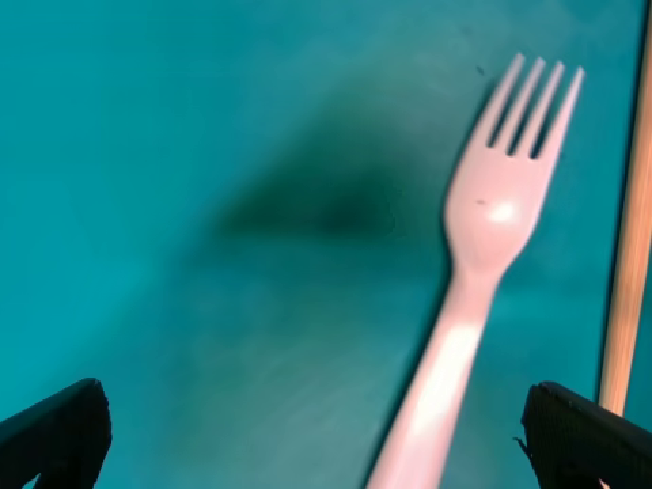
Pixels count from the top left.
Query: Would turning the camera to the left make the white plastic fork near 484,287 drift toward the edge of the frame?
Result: yes
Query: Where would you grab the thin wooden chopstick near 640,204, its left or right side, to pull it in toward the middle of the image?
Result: left
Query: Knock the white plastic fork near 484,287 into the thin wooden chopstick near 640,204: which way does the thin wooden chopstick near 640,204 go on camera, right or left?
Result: right
